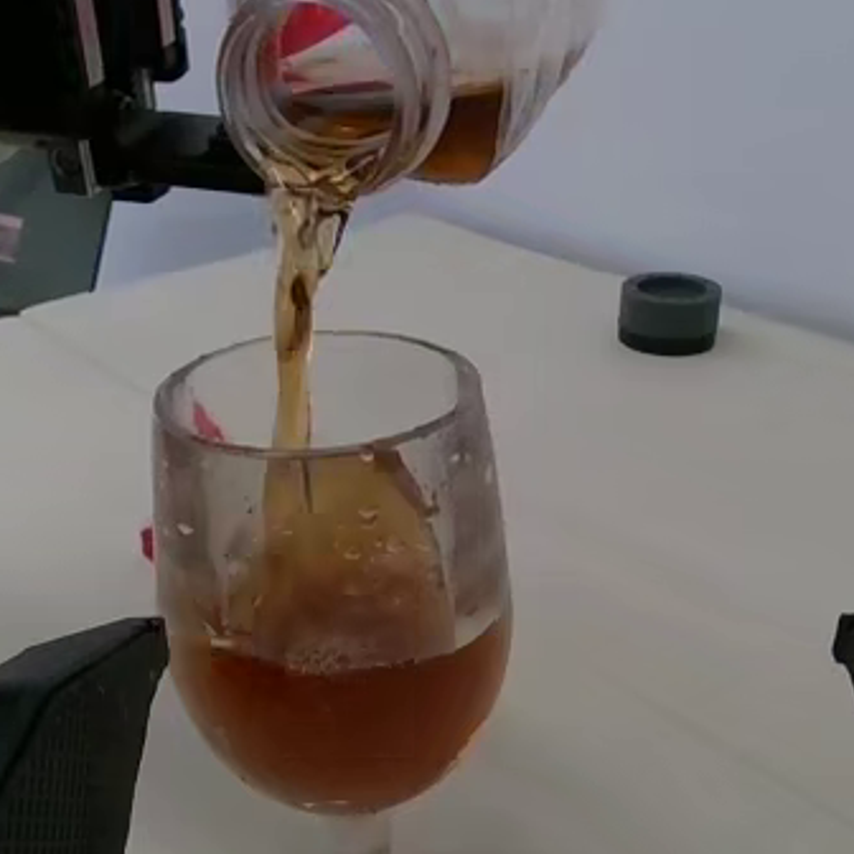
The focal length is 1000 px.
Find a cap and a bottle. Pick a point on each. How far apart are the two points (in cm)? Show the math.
Cap: at (672, 311), depth ≈ 64.7 cm
Bottle: at (377, 64), depth ≈ 16.2 cm
Difference across the image ≈ 19.6 cm
Depth difference = 64.7 - 16.2 = 48.5 cm
Straight-line distance = √(difference across the image² + depth difference²) = √(19.6² + 48.5²) = 52.3 cm
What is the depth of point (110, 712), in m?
0.09
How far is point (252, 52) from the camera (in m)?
0.16
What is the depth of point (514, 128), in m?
0.19
